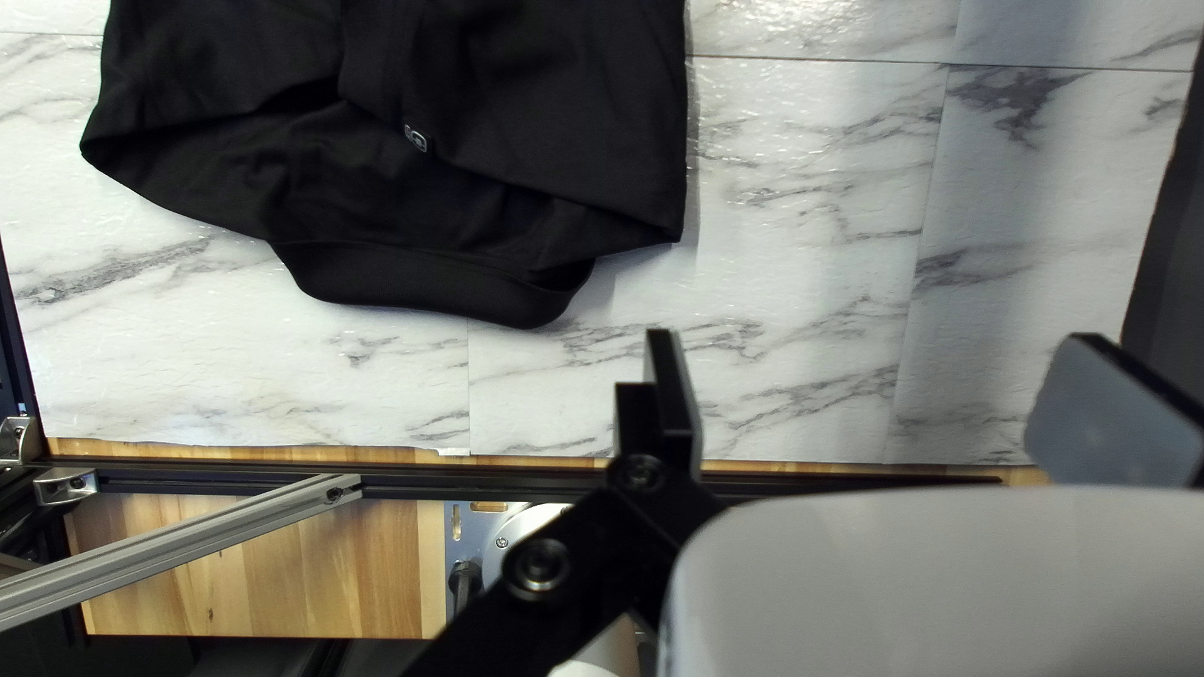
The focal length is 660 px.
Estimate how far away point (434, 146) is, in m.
0.389
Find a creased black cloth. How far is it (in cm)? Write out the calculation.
Location: (436, 140)
Endpoints: (93, 164), (685, 164)
Size in pixels = 685 - 93 = 592 px
True size ~ 35.9 cm
Distance = focal length * true size / size in pixels = 660 * 35.9 / 592 = 40.0 cm
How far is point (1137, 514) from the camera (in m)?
0.074
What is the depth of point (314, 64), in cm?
38.4
